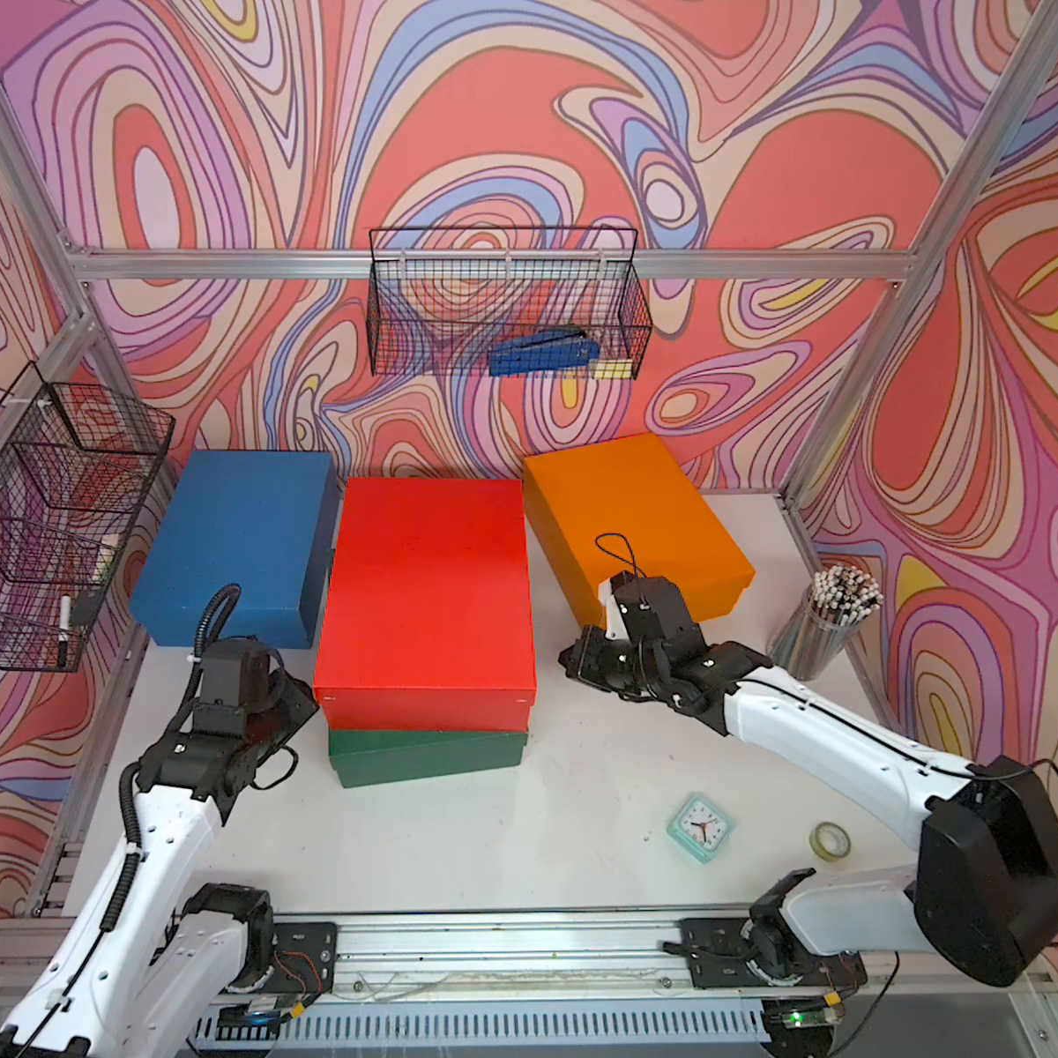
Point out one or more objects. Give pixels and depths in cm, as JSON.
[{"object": "roll of clear tape", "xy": [828, 843], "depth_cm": 83.1}, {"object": "aluminium horizontal back bar", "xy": [881, 266], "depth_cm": 91.7}, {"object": "small teal alarm clock", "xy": [696, 826], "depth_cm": 82.5}, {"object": "blue stapler in basket", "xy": [559, 347], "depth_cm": 87.8}, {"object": "yellow item in back basket", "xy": [604, 368], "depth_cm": 85.9}, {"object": "metal cup of pencils", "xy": [840, 597], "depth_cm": 85.5}]
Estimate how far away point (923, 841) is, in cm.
43.2
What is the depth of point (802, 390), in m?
1.106
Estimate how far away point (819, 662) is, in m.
0.950
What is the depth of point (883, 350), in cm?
100.4
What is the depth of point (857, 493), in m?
1.081
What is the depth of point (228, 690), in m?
0.601
